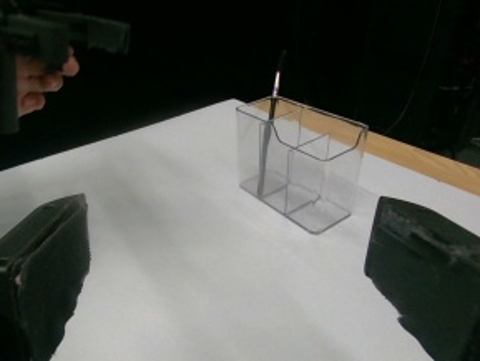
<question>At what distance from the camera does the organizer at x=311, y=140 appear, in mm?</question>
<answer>about 385 mm</answer>
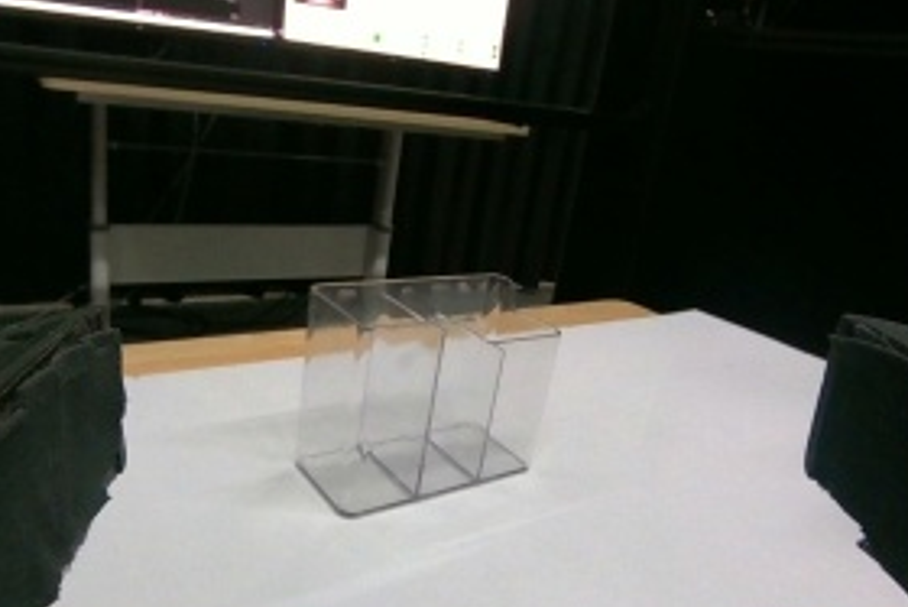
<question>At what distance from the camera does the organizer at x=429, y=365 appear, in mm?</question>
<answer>about 338 mm</answer>
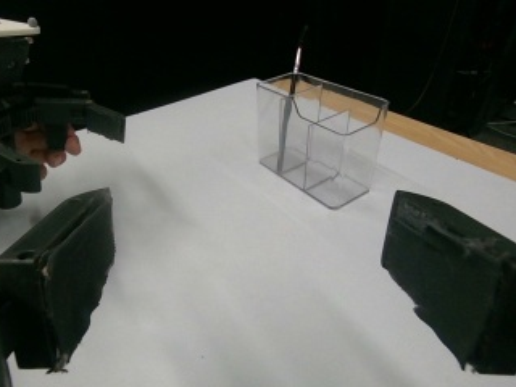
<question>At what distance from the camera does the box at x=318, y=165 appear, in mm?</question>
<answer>about 349 mm</answer>
